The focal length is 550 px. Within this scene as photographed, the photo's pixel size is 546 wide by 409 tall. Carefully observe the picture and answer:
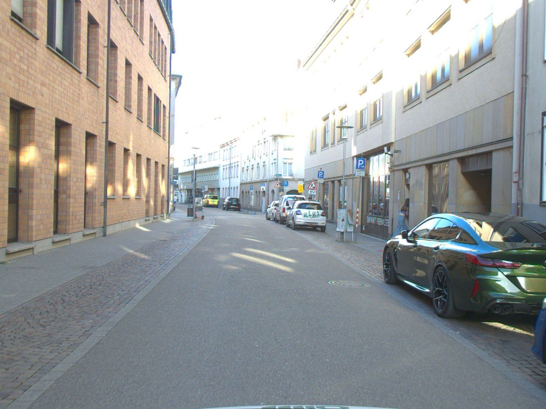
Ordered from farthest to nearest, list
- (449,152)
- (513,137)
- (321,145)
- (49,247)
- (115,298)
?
1. (321,145)
2. (449,152)
3. (49,247)
4. (513,137)
5. (115,298)

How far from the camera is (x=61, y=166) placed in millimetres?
16555

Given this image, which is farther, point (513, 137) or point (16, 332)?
point (513, 137)

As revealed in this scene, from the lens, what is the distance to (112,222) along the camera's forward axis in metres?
22.1

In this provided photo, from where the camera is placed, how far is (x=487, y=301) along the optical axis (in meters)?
6.79

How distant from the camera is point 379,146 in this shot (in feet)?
86.0

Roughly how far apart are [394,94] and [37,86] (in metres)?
14.6

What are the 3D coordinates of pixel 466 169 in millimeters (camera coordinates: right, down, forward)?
(5536, -950, 15705)

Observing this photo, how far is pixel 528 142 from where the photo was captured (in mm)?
11550

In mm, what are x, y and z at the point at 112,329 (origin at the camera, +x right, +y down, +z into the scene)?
(-1871, 1393, 6435)

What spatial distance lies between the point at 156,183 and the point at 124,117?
35.9 ft

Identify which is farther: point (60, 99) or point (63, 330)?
point (60, 99)

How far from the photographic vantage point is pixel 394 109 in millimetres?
23158

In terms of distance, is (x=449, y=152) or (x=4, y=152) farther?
(x=449, y=152)

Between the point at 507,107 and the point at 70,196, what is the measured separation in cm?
1234

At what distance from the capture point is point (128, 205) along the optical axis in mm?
25076

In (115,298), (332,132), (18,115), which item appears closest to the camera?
(115,298)

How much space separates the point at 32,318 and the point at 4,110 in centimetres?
625

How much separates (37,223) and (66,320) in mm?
7716

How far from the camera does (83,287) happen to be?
9.34m

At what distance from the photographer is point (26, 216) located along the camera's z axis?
13.6 metres

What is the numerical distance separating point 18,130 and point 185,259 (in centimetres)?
512

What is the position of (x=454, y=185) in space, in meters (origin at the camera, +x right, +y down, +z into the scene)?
(5.27, -0.52, 15.93)
